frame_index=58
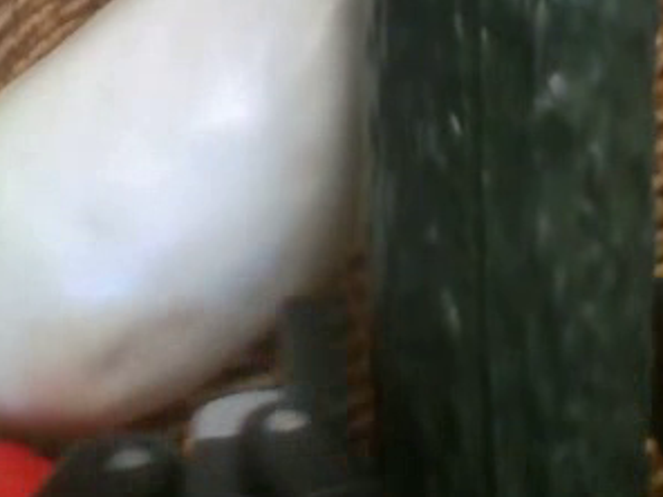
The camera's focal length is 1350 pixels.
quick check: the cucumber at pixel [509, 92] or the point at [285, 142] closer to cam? The cucumber at pixel [509, 92], I think.
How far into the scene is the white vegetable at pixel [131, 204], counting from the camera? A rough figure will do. 196 mm.
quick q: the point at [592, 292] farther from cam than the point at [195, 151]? nope
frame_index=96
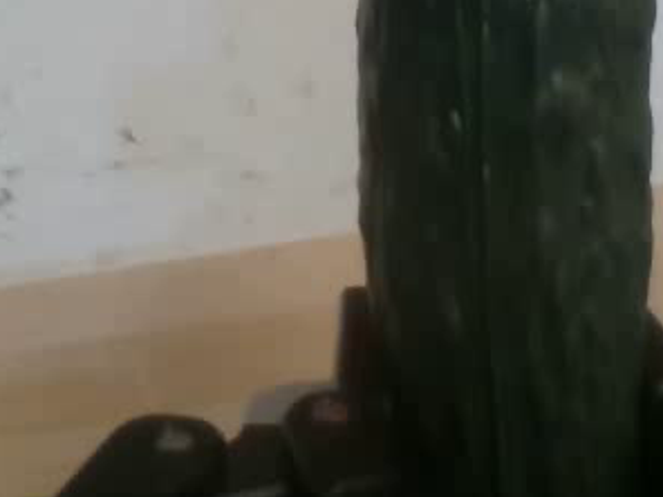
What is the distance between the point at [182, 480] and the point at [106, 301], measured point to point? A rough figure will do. Somewhere around 262 mm.
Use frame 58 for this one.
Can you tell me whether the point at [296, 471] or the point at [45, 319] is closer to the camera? The point at [296, 471], it seems.
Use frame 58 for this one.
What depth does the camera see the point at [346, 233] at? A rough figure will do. Around 207 mm.
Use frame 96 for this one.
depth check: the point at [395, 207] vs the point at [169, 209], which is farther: Farther: the point at [169, 209]
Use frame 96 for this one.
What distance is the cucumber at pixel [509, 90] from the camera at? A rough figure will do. The depth is 133 mm.
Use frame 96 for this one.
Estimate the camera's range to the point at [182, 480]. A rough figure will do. Somewhere near 129 mm.
